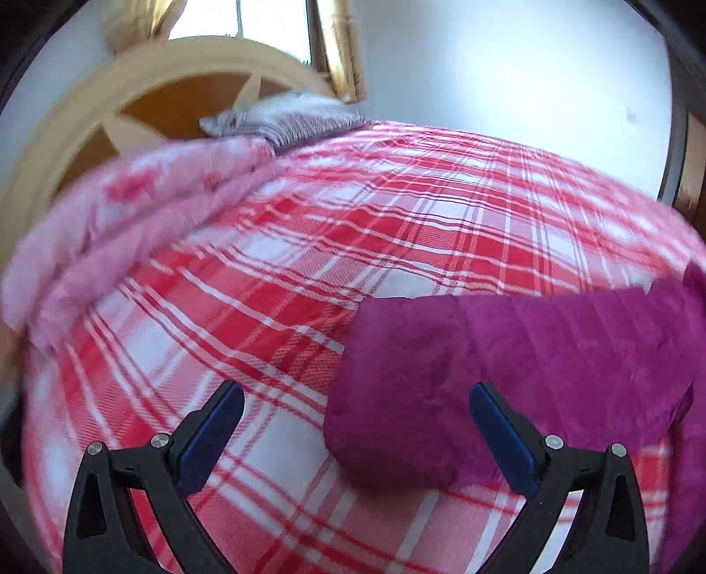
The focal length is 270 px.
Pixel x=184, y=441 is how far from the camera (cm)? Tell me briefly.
Pixel x=184, y=441 sits about 6.5 centimeters away.

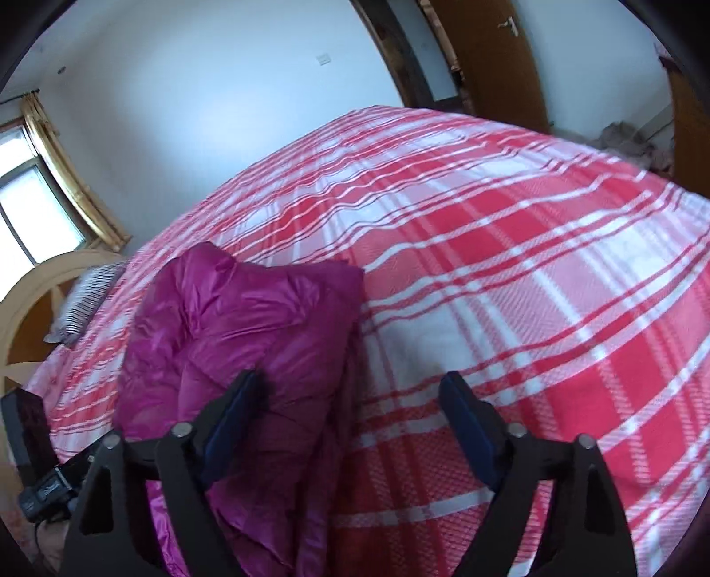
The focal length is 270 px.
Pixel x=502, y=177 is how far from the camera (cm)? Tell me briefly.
Pixel x=502, y=177 sits about 22.7 centimeters away.

